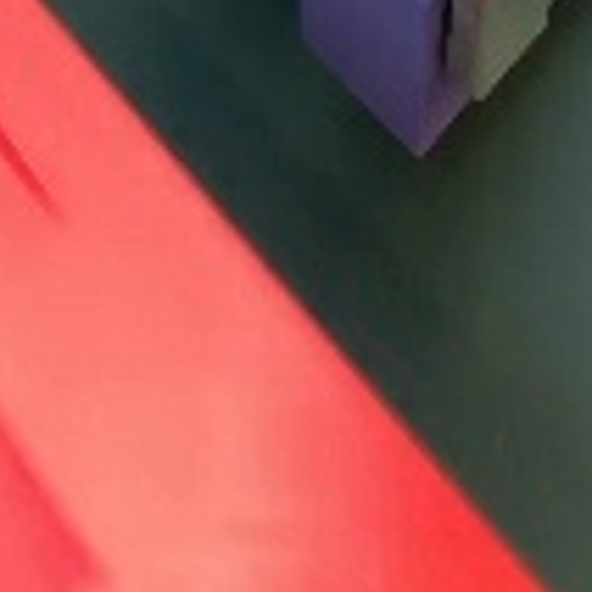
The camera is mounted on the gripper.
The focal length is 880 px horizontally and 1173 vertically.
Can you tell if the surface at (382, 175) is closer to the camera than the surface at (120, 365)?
no

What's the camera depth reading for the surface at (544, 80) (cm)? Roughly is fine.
18 centimetres

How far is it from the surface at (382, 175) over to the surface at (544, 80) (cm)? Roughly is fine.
4 centimetres

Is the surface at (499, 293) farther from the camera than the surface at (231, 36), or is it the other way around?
the surface at (231, 36)

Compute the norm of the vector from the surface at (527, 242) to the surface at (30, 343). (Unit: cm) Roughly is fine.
10 centimetres

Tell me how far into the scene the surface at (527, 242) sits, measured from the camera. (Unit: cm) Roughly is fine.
16 centimetres

